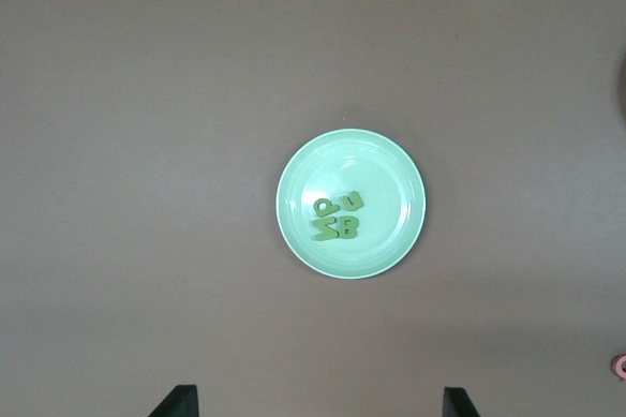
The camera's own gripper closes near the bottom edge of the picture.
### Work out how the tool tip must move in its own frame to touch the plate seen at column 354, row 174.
right 20 mm, up 134 mm, forward 420 mm

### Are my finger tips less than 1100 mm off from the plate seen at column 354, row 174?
yes

